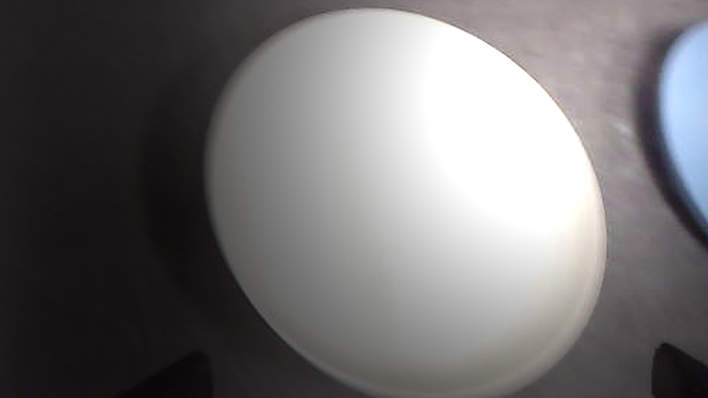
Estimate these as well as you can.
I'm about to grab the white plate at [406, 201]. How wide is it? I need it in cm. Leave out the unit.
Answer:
21
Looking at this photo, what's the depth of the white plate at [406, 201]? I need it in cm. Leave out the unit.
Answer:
34
